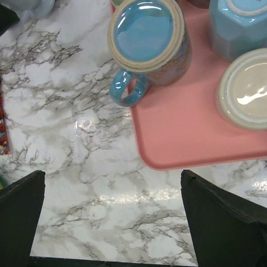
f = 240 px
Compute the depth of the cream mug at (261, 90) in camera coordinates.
The cream mug at (261, 90) sits 23.7 cm from the camera.

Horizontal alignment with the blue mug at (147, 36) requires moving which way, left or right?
Measured against the claw, the blue mug at (147, 36) lies right.

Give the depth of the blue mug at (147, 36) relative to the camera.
The camera is separated from the blue mug at (147, 36) by 24.1 cm.

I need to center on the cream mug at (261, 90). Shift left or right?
Compared with the jaws, the cream mug at (261, 90) is off to the right.

